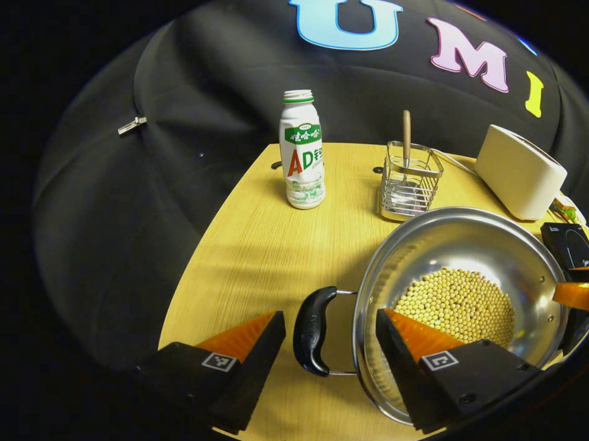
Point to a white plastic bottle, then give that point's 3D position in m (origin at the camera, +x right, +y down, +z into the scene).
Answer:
(301, 151), at (0.006, -0.096, 0.235)

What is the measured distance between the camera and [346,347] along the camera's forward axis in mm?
152

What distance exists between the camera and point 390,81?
39.4 centimetres

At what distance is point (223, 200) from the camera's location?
66.6 centimetres

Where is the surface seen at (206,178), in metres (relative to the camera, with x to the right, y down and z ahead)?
(-0.289, -0.152, 0.597)

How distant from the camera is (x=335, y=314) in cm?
18.2

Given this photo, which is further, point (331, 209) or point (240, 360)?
point (331, 209)

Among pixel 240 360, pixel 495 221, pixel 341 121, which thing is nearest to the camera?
pixel 240 360

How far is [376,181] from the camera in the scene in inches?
14.15

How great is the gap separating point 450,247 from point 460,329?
0.109m

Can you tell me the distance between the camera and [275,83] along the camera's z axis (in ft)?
1.398

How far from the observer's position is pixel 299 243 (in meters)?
0.259

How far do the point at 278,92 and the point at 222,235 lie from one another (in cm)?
45.3

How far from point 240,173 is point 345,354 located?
0.625 metres

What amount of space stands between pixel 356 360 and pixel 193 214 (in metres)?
0.631

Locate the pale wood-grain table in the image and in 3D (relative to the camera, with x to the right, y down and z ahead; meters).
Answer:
(254,244), at (-0.054, 0.036, 0.262)

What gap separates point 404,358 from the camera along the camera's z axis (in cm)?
6.6

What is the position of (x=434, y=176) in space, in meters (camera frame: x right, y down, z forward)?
(0.166, -0.063, 0.197)

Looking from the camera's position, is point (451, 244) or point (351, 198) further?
point (351, 198)

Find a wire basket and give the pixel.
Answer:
(409, 189)

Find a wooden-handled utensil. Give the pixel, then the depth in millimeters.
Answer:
(406, 135), 258 millimeters
